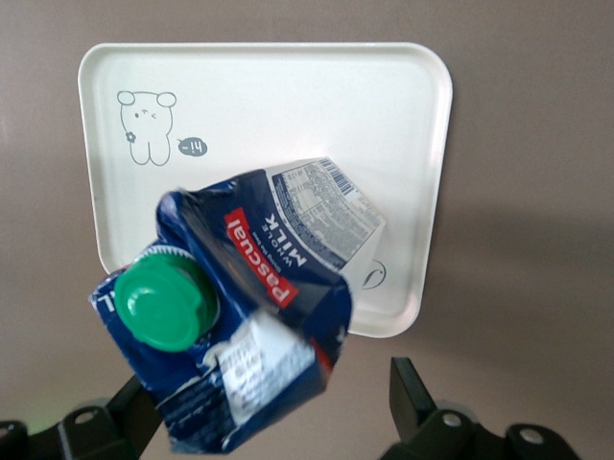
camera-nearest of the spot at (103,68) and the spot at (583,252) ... The spot at (583,252)
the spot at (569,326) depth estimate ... 10.7 inches
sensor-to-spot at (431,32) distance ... 9.7 inches
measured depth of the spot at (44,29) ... 13.0 inches
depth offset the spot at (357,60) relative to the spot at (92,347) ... -6.2 inches
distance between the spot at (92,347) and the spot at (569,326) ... 18.5 inches
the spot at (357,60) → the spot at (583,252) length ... 8.2 inches
